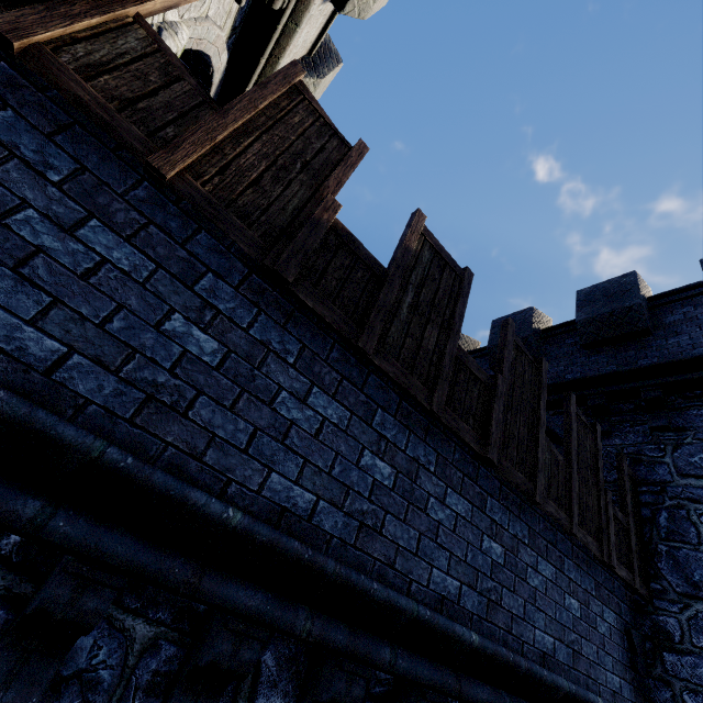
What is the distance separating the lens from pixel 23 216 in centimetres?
200

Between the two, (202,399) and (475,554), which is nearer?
(202,399)

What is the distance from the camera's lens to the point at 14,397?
1746 mm

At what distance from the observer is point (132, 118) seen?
91.0 inches

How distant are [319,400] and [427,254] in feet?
7.59

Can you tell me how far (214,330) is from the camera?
8.31 ft

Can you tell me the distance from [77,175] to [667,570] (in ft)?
29.8

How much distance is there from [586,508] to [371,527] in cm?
391

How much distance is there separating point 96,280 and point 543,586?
5522 millimetres

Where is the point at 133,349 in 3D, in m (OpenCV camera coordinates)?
(-1.35, -0.01, 2.17)

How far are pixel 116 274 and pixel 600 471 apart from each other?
271 inches

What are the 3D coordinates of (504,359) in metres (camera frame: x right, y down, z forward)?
(2.00, 0.11, 4.59)

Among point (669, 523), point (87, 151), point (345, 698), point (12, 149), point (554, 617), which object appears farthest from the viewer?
point (669, 523)

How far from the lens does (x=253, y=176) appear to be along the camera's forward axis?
2.82m

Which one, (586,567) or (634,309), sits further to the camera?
(634,309)

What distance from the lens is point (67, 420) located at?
6.20 feet

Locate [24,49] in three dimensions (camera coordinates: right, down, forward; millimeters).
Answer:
(-1878, -1732, 2020)

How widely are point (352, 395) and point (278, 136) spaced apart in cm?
240

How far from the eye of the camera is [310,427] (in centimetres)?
282

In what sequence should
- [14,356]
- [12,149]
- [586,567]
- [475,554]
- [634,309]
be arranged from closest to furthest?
1. [14,356]
2. [12,149]
3. [475,554]
4. [586,567]
5. [634,309]

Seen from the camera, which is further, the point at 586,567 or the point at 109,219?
the point at 586,567

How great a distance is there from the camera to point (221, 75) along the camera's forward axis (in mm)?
5281

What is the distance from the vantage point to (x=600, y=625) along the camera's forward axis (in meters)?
4.90
